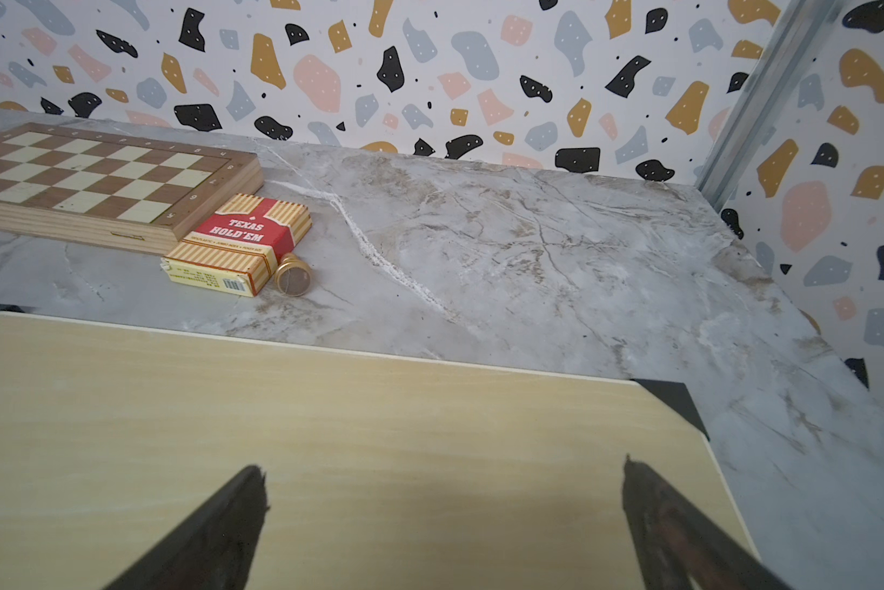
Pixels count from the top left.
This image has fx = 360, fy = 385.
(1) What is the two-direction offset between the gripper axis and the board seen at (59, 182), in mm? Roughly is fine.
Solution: left by 314mm / up by 20mm
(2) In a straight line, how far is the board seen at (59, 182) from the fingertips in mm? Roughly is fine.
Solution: 389mm
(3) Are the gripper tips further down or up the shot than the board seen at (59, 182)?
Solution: down
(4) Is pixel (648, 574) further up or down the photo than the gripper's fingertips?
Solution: down
